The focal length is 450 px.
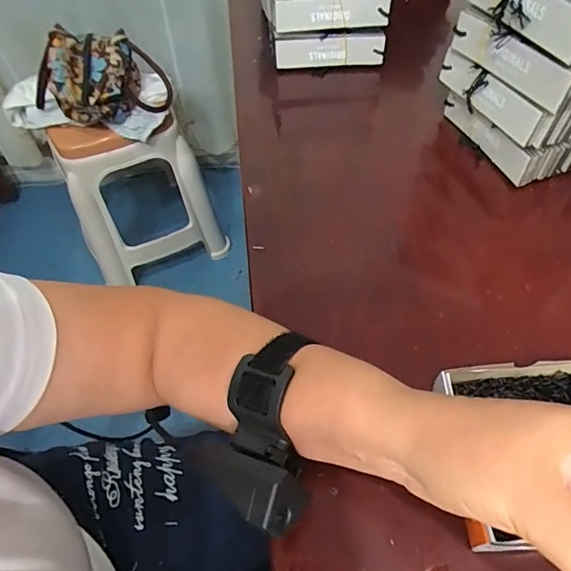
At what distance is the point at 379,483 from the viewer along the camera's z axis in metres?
0.274

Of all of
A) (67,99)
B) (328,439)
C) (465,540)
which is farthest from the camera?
(67,99)

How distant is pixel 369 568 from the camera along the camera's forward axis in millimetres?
250

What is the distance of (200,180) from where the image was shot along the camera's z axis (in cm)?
116.9

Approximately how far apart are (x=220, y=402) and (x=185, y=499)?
25.5cm

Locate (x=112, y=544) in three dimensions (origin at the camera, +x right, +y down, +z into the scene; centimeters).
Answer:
(-17.0, 25.4, 44.0)

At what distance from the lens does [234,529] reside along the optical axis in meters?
0.461

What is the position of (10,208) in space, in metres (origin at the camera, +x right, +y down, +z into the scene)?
(-0.919, -0.259, 1.496)

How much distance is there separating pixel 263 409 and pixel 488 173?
326 mm

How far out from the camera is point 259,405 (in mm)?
241

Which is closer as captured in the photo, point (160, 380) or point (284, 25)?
point (160, 380)

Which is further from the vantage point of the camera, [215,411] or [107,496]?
[107,496]

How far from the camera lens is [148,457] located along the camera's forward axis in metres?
0.493

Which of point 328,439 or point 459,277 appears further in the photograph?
point 459,277

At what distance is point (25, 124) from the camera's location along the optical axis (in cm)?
98.8

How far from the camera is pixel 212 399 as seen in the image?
26.7 cm

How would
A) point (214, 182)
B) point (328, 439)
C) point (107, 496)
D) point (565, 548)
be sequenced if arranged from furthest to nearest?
point (214, 182), point (107, 496), point (328, 439), point (565, 548)

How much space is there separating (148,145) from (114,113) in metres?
0.090

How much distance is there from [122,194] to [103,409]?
1374 millimetres

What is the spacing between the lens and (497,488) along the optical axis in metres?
0.164

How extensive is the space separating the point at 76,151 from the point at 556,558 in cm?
104.8

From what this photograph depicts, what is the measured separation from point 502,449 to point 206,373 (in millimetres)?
163

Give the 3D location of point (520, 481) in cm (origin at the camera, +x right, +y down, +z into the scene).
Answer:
(8.5, 7.0, 16.1)
